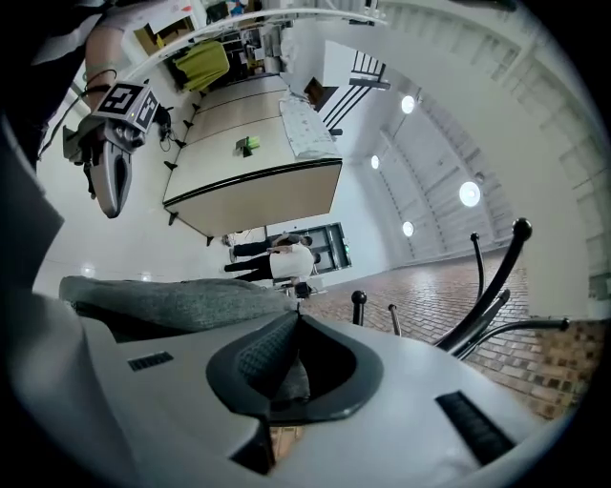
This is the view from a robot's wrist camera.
camera-to-surface at (371, 205) distance: 4.74 m.
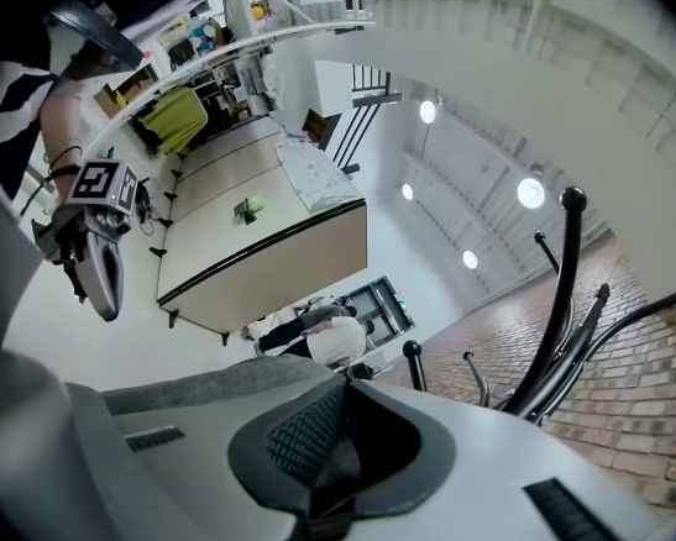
camera-to-surface at (370, 117) distance: 3.07 m.
